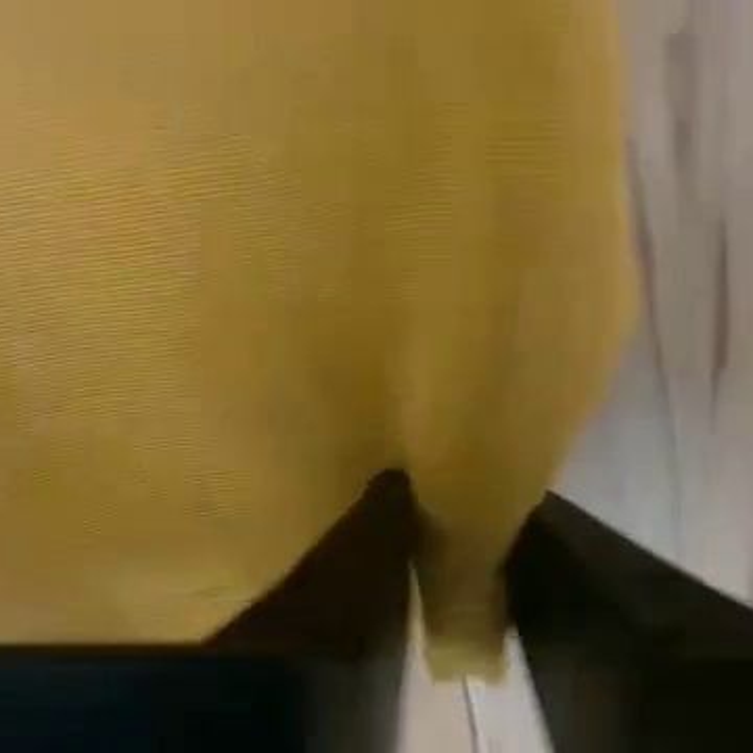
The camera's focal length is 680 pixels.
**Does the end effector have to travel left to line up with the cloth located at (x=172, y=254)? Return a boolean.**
true

